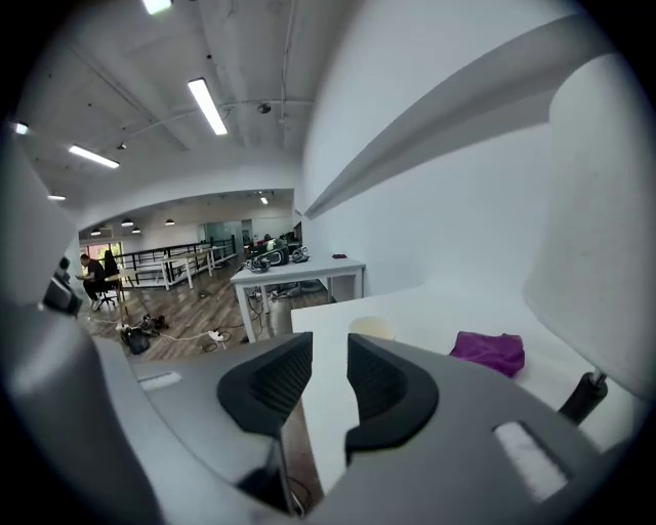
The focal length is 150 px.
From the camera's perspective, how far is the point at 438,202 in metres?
0.53

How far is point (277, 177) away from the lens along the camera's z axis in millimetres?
3095

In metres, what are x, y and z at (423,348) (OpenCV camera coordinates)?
(0.202, 0.196, 0.277)

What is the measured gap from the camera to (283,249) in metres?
1.32

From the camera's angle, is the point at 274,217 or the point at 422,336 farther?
the point at 274,217

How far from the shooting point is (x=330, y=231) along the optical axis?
194.6 cm

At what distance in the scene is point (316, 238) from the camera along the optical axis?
9.034 feet

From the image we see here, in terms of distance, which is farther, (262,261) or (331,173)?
(331,173)

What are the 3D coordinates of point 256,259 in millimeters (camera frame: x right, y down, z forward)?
(-551, 17, 1083)

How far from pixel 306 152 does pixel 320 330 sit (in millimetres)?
2889

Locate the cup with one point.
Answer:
(370,329)

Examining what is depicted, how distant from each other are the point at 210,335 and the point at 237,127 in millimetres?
3497

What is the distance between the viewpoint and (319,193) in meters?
1.74

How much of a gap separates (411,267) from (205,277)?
4982 millimetres

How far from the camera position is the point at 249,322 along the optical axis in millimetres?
1016

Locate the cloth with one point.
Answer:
(490,351)

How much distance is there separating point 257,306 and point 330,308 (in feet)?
6.59

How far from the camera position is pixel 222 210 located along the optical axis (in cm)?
422.7

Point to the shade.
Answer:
[604, 226]

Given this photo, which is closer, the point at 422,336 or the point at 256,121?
the point at 422,336
